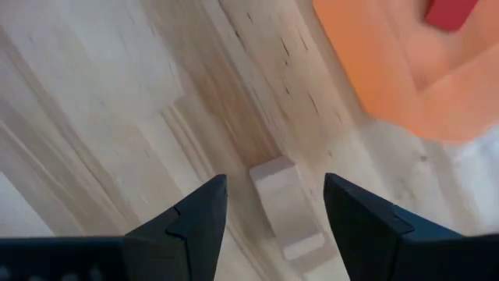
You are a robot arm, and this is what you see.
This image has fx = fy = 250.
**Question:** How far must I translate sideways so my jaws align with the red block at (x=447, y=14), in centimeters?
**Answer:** Right: 13 centimetres

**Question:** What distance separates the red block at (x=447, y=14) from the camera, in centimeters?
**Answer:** 18 centimetres

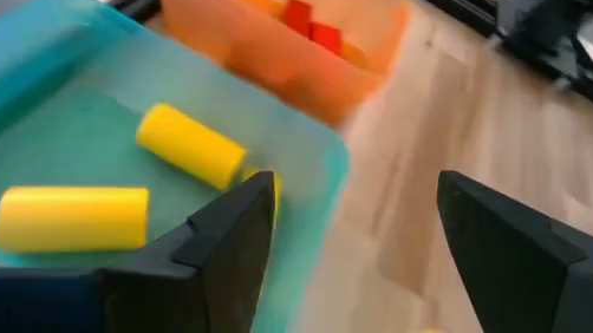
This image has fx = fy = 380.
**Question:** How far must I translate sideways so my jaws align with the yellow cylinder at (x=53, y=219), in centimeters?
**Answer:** Left: 14 centimetres

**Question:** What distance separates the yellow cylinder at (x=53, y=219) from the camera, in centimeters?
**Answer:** 17 centimetres

